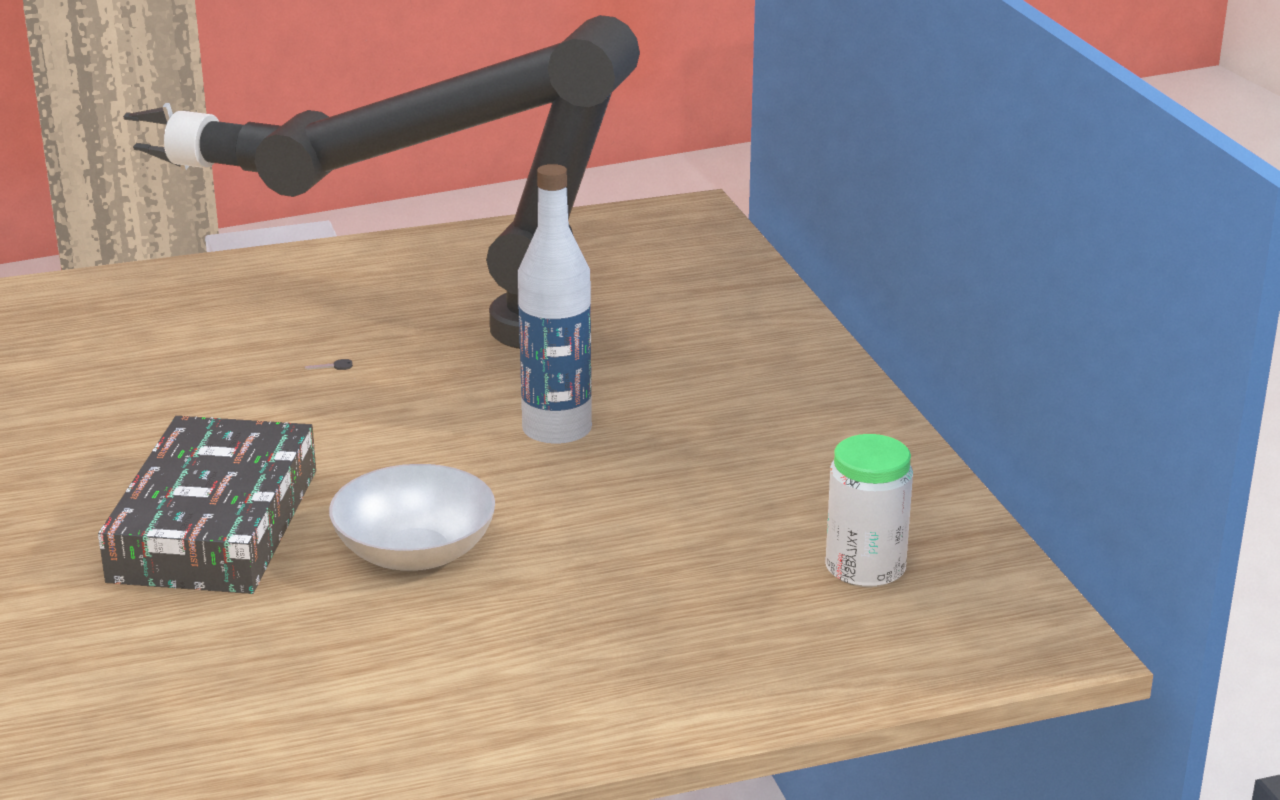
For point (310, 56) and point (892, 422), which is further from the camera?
point (310, 56)

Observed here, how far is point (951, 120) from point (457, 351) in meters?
0.631

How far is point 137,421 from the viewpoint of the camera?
2.312 meters

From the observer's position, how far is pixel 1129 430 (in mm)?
1977

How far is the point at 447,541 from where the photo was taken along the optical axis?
6.864ft

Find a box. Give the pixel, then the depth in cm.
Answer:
[209, 505], 204.9 cm

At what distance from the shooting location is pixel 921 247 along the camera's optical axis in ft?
7.801

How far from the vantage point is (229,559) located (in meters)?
2.000

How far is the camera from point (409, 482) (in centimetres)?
213.4

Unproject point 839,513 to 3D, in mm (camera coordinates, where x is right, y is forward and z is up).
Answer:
(189, 2000, -108)

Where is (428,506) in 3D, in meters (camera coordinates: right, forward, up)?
(-0.213, 2.130, -0.107)

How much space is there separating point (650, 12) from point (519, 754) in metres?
3.599

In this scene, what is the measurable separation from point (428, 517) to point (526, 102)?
50.4cm

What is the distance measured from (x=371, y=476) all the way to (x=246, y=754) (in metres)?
0.393

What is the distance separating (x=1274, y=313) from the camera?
174.4 centimetres

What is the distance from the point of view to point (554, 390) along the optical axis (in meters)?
2.240

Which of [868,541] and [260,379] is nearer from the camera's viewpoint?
[868,541]

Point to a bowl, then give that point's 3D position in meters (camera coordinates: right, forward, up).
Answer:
(412,515), at (-0.229, 2.126, -0.116)

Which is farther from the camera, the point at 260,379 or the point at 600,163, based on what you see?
the point at 600,163
